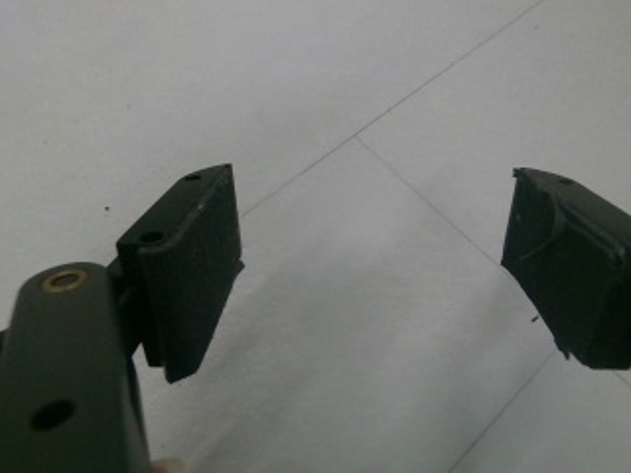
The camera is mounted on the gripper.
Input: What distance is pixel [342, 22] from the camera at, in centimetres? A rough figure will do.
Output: 18cm.
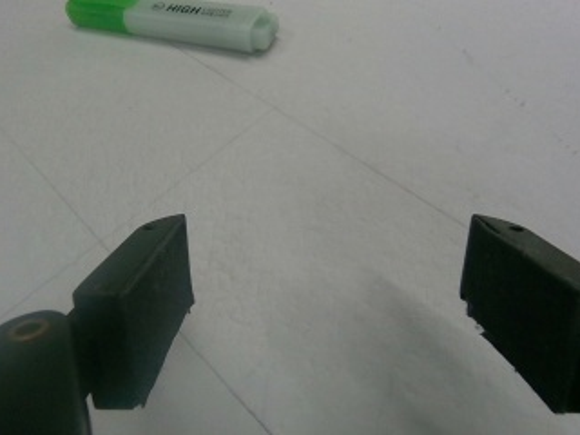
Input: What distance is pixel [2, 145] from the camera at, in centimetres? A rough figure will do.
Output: 18cm.
